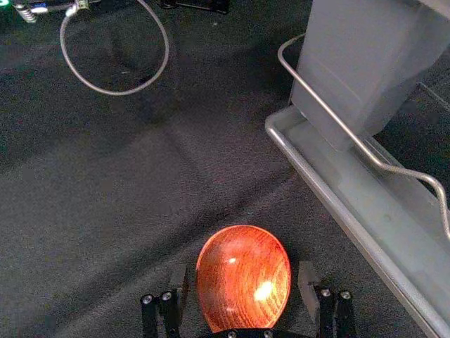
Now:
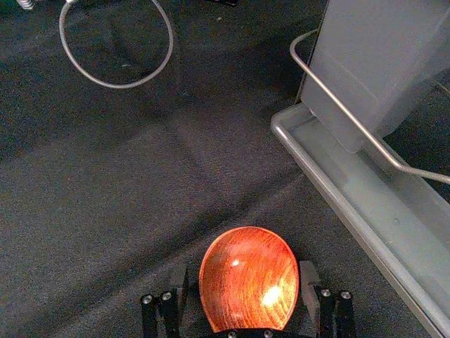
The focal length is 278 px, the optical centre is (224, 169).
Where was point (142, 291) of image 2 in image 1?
[141, 291]
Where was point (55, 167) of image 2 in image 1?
[59, 172]
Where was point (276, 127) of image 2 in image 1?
[270, 128]
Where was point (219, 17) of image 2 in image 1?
[215, 23]
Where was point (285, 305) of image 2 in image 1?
[278, 300]
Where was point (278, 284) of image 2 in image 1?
[271, 280]
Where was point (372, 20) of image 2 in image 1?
[350, 25]
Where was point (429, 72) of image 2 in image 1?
[407, 74]
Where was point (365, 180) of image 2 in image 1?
[358, 178]
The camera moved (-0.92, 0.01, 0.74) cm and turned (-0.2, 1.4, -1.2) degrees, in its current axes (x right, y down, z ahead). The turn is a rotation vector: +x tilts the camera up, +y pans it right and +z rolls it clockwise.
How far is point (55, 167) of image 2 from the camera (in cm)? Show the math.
Match in image 1: (59, 172)
Lens distortion: small
Without the rotation = (59, 172) rotated by (0.2, -1.4, 1.2) degrees = (50, 167)
Shift in x = 50 - 55 = -5 px, too small to triangulate
Depth ≈ 22.8 cm
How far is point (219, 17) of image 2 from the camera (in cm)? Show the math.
Match in image 1: (215, 23)
Lens distortion: small
Without the rotation = (215, 23) rotated by (0.2, -1.4, 1.2) degrees = (211, 21)
Shift in x = 211 - 219 = -8 px, too small to triangulate
Depth ≈ 31.3 cm
